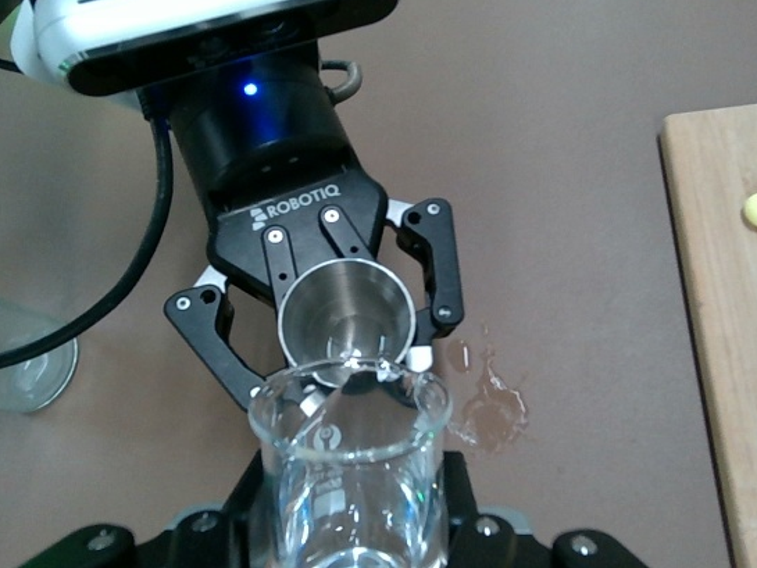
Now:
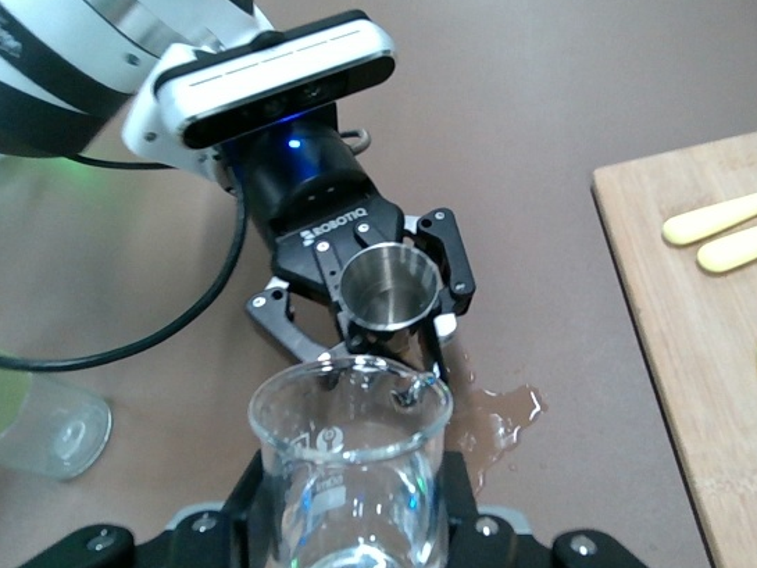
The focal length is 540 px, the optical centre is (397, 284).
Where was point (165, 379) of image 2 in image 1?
[139, 310]
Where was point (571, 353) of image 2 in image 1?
[609, 341]
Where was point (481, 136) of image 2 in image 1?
[529, 51]
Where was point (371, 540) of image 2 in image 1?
moved
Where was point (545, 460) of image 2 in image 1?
[564, 463]
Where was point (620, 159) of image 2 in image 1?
[699, 102]
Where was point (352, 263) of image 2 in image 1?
moved
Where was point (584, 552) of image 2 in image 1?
on the gripper
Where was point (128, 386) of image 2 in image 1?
hidden
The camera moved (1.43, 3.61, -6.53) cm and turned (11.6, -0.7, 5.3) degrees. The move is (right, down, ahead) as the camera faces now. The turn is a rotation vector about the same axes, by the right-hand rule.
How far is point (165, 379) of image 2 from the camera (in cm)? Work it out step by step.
Same point in image 1: (139, 310)
Lens distortion: small
Without the rotation = (139, 310) rotated by (-11.6, 0.7, -5.3) degrees = (147, 446)
Parallax in y = 446 - 379 = 67 px
Pixels from centre = 446 - 284 = 162 px
Depth = (focal length * move down - pixels from centre * move ahead) / parallax = (540 * 3.61 - 162 * (-6.53)) / 67 = (1949.4 - (-1057.86)) / 67 = 3007.26 / 67 = 44.9 cm
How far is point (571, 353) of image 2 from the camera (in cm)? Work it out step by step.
Same point in image 1: (609, 341)
Lens distortion: small
Without the rotation = (609, 341) rotated by (-11.6, 0.7, -5.3) degrees = (635, 434)
Parallax in y = 434 - 353 = 81 px
Pixels from centre = 434 - 284 = 150 px
Depth = (focal length * move down - pixels from centre * move ahead) / parallax = (540 * 3.61 - 150 * (-6.53)) / 81 = (1949.4 - (-979.5)) / 81 = 2928.9 / 81 = 36.2 cm
